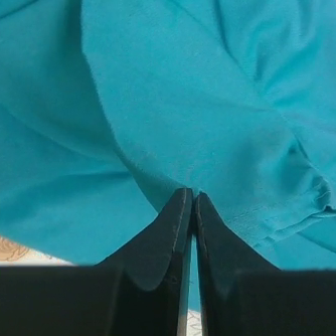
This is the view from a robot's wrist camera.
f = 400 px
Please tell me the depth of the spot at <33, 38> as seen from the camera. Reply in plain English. The distance between the camera and the spot at <33, 38> comes out to 0.18m.
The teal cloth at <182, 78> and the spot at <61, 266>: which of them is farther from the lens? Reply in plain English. Of the teal cloth at <182, 78> and the spot at <61, 266>, the one sitting further away is the teal cloth at <182, 78>.
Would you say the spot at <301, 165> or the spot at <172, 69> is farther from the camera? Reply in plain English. From the camera's viewpoint, the farther of the spot at <301, 165> and the spot at <172, 69> is the spot at <301, 165>.
